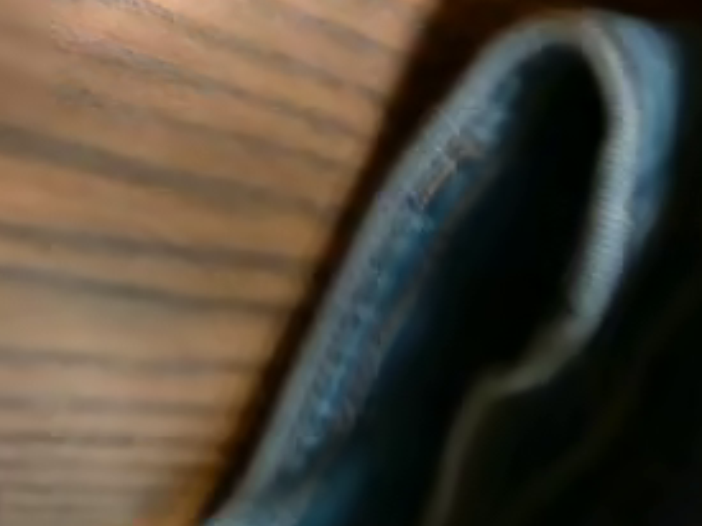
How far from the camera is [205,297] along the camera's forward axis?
0.313ft

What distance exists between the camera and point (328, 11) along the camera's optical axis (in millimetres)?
83

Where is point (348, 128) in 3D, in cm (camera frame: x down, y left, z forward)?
(-1.5, 0.0, 9.2)

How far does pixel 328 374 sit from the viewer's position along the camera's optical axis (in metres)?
0.104

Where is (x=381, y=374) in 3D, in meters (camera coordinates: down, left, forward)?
(0.014, -0.004, 0.106)

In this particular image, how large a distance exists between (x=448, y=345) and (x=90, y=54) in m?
0.056

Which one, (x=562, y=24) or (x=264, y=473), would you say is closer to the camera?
(x=562, y=24)

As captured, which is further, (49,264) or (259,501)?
(259,501)

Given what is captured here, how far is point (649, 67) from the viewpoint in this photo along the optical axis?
88 millimetres

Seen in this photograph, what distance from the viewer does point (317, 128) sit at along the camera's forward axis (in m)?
0.090

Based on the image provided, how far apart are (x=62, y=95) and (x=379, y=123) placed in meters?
0.034

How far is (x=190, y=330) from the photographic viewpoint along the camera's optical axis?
0.097 m

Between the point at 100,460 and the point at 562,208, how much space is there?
63mm

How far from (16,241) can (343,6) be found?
4.0cm

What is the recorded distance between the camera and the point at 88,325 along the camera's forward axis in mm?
91

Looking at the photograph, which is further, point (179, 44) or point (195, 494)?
point (195, 494)

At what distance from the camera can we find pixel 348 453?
0.110 meters

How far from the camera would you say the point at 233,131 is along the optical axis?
0.281 feet

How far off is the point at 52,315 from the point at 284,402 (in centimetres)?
3.2

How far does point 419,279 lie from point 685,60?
0.130 ft

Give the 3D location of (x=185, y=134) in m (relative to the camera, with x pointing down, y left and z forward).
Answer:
(-0.013, 0.017, 0.083)
